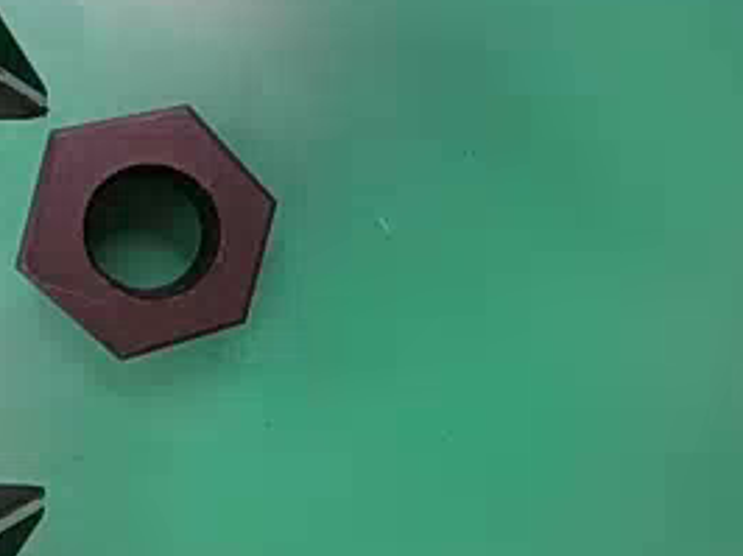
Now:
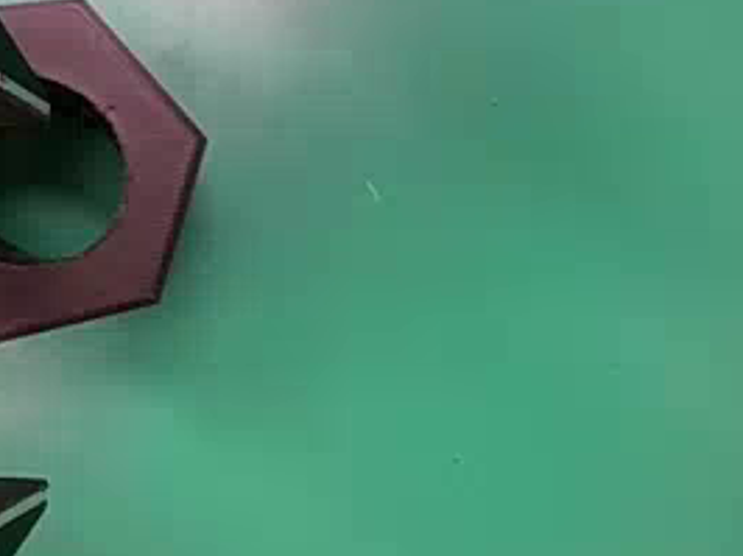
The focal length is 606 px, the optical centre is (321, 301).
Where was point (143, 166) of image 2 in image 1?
[233, 223]
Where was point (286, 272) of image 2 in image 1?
[319, 291]
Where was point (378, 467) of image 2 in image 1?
[391, 442]
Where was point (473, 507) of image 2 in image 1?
[464, 470]
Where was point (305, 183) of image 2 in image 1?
[333, 221]
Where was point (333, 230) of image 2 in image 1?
[355, 257]
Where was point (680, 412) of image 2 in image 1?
[622, 390]
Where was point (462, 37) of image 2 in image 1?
[449, 103]
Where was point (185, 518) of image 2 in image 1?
[246, 486]
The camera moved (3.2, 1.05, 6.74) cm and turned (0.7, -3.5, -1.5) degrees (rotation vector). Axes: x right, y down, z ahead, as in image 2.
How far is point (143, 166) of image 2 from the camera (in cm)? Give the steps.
Match in image 1: (233, 223)
Lens distortion: small
With the camera's turn undone = (233, 223) rotated by (-0.7, 3.5, 1.5) degrees = (273, 229)
Shift in x = 273 - 143 = 130 px
Pixels from centre = 273 - 321 = -48 px
Depth = (focal length × move right - pixels from centre × move ahead) / shift = (606 × 3.2 - (-48) × 6.74) / 130 = (1939.2 - (-323.52)) / 130 = 2262.72 / 130 = 17.4 cm
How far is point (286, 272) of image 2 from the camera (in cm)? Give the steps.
Match in image 1: (319, 291)
Lens distortion: small
With the camera's turn undone = (319, 291) rotated by (-0.7, 3.5, 1.5) degrees = (356, 299)
Shift in x = 356 - 286 = 70 px
Pixels from centre = 356 - 321 = 35 px
Depth = (focal length × move right - pixels from centre × move ahead) / shift = (606 × 3.2 - 35 × 6.74) / 70 = (1939.2 - 235.9) / 70 = 1703.3 / 70 = 24.3 cm
